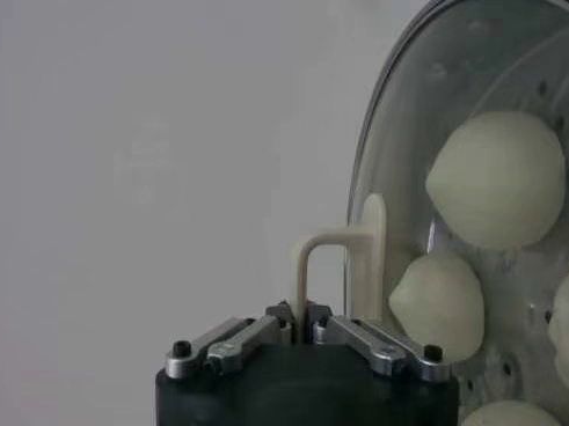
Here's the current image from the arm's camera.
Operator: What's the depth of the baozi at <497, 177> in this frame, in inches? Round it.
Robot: 8 inches, roughly.
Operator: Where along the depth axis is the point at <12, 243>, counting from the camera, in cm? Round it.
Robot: Approximately 50 centimetres.
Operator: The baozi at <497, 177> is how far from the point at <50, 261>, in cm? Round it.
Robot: It's about 53 centimetres.
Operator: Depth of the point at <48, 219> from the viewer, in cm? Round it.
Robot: It's about 50 centimetres away.
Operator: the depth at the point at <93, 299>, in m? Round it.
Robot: 0.51 metres.
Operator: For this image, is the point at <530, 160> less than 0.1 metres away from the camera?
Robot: no
